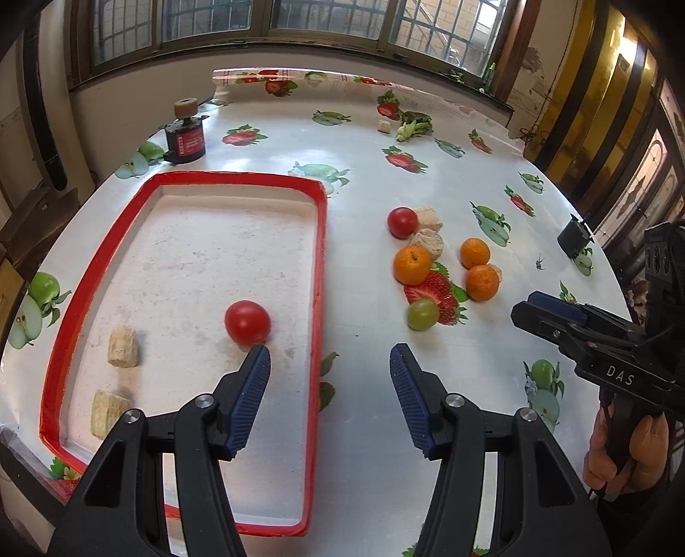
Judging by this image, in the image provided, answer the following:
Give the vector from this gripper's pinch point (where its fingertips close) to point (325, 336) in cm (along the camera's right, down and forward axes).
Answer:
(-0.2, 0.7, 6.7)

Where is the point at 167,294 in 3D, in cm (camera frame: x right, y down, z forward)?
(-13.6, 1.1, 19.2)

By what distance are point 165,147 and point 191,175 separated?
15.6 centimetres

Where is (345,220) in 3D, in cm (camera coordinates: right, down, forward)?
(1.8, -6.5, 27.8)

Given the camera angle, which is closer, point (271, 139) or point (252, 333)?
point (252, 333)

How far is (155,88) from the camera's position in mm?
952

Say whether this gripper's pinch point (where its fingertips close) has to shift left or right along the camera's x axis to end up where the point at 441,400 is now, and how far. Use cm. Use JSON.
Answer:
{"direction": "right", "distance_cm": 3.8}

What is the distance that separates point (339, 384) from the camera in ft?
0.581

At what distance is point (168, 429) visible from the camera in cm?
6.5

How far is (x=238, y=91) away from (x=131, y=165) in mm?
342

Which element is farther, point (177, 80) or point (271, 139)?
point (177, 80)

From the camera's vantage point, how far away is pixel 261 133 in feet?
1.266

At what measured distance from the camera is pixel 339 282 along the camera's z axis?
23.0cm

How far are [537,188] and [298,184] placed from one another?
619 millimetres

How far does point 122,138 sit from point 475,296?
2.030 metres

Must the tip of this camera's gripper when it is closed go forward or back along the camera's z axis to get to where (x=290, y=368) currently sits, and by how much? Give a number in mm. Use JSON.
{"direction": "forward", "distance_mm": 47}

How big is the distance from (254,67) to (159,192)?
1.199 metres

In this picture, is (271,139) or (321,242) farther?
(271,139)

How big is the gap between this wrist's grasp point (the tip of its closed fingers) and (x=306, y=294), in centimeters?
8.9

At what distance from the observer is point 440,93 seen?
101.1 centimetres

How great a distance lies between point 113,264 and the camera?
0.625 feet

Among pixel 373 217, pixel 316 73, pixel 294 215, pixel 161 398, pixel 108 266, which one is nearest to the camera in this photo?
pixel 161 398

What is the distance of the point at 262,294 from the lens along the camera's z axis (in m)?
0.208

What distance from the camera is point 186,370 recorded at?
0.161m

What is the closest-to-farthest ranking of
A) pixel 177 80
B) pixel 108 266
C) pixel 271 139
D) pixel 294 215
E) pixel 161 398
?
pixel 161 398 < pixel 108 266 < pixel 294 215 < pixel 271 139 < pixel 177 80

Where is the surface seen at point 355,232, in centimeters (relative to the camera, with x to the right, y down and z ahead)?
(2.8, -5.1, 27.0)

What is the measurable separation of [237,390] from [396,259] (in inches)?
7.21
